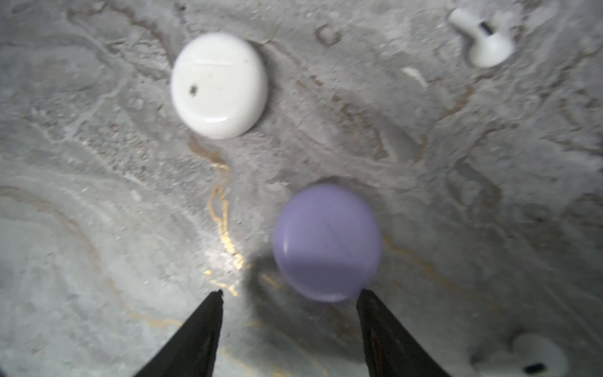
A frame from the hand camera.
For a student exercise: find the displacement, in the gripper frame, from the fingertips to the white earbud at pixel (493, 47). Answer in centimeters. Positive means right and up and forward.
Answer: (9.2, 9.6, 4.7)
